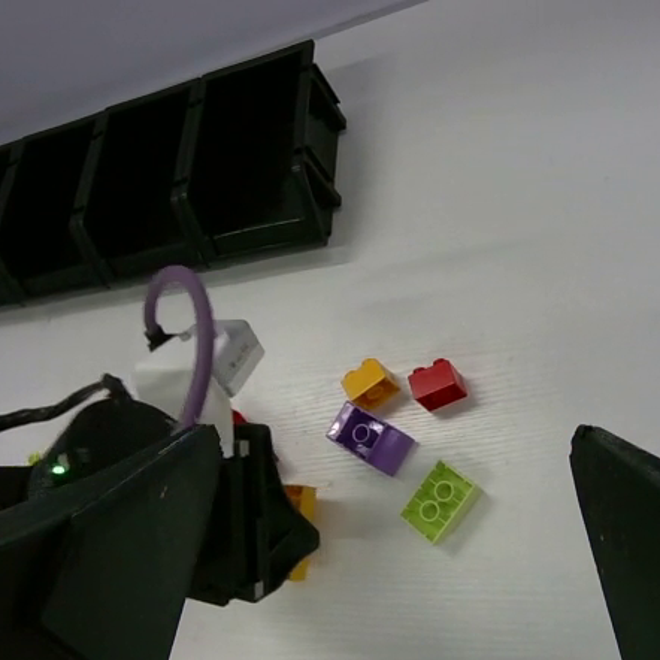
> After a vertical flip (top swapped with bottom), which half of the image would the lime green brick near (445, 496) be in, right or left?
right
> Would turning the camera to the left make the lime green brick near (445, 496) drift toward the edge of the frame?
yes
